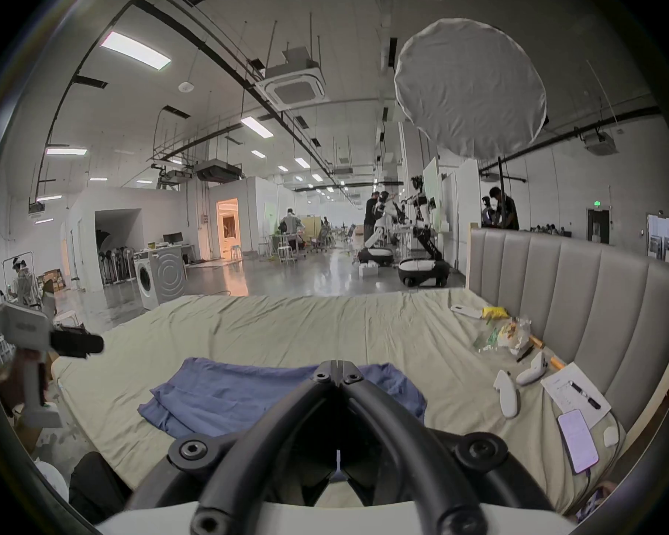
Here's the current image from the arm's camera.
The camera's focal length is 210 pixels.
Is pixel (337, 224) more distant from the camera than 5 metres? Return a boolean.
True

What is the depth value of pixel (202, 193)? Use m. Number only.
6.71

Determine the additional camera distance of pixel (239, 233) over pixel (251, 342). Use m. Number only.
6.54

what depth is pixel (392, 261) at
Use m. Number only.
4.13

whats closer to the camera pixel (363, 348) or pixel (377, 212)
pixel (363, 348)

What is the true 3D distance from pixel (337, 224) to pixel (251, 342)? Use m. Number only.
7.01

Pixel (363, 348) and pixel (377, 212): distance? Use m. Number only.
3.79

